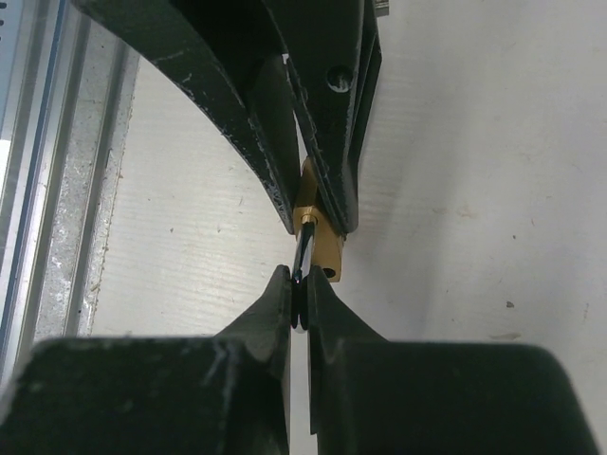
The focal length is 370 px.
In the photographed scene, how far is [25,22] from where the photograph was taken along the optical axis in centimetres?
24.0

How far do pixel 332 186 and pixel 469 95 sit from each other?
11.2 centimetres

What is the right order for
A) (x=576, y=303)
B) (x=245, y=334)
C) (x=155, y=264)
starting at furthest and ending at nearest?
1. (x=155, y=264)
2. (x=576, y=303)
3. (x=245, y=334)

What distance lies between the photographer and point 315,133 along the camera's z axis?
4.66 inches

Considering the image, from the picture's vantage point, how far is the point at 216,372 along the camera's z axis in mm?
33

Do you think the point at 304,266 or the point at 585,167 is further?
the point at 585,167

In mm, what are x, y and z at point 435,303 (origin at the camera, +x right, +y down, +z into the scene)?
(69, 39, 195)

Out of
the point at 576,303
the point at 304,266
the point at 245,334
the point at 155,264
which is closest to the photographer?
the point at 245,334

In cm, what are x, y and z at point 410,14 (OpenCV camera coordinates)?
(5.8, -11.9, 20.3)

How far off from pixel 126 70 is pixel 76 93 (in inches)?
1.47

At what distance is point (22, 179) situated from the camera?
23.6cm

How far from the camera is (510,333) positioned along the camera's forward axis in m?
0.189

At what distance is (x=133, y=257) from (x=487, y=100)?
22.0 centimetres

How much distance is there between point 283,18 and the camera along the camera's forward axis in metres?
0.083

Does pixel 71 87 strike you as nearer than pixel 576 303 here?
No

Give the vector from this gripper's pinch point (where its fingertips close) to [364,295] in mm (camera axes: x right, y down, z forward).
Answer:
(34, 18, 51)

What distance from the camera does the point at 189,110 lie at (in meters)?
0.219

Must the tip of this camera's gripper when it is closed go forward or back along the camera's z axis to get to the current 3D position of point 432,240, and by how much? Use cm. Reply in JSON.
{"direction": "forward", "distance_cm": 4.7}

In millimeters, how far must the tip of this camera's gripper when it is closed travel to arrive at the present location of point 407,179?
88

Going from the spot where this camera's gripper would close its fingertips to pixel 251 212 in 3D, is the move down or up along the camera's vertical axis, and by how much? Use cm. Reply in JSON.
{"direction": "up", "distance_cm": 2.8}

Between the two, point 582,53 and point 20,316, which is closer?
point 582,53

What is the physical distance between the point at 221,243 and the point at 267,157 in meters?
0.095

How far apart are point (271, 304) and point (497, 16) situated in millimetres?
200

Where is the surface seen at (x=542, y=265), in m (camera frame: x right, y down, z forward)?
(0.122, 0.018, 0.188)

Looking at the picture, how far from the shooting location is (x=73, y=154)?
0.762 feet

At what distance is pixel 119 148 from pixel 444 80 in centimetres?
19.5

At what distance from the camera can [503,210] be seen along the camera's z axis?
0.630 ft
